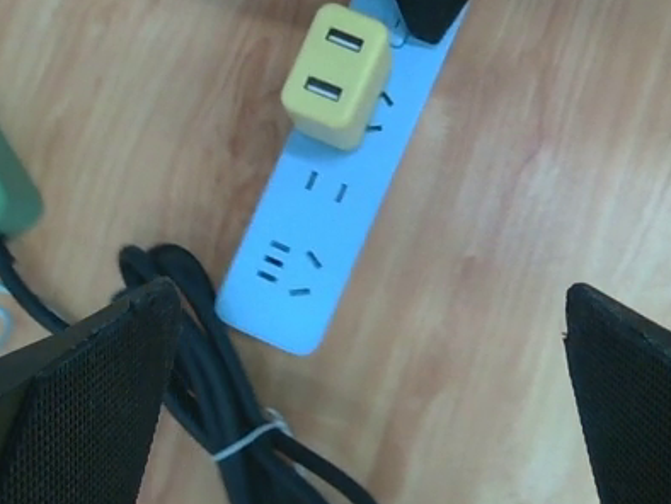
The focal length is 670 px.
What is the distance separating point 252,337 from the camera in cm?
28.9

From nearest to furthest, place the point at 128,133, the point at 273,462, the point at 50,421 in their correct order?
the point at 50,421 → the point at 273,462 → the point at 128,133

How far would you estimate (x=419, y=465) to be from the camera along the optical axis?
0.281 m

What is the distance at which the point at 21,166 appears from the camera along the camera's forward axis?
29.8cm

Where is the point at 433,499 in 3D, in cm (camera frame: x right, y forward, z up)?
(4.1, 28.0, -10.3)

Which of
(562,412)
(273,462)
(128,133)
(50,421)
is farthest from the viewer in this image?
(128,133)

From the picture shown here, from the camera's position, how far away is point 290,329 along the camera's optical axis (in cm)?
26.0

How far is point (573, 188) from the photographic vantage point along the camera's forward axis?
0.279m

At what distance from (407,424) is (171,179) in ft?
0.481

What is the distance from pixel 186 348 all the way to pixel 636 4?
0.782 ft

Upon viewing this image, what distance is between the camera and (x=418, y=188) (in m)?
0.285

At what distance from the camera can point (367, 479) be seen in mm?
282

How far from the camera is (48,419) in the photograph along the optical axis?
95 millimetres

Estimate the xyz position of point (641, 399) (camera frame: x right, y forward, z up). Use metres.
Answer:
(0.050, 0.106, -0.024)

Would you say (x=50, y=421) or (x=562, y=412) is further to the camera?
(x=562, y=412)

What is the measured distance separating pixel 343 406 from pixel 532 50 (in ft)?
0.572

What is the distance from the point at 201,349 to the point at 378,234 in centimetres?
8.9

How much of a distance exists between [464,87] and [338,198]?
7.9cm

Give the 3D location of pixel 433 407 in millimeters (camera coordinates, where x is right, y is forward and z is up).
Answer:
(41, 281, -65)

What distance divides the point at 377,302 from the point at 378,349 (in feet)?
0.066

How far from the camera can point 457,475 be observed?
27.9 cm

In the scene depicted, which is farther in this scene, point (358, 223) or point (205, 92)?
point (205, 92)

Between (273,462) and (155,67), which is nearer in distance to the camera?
(273,462)
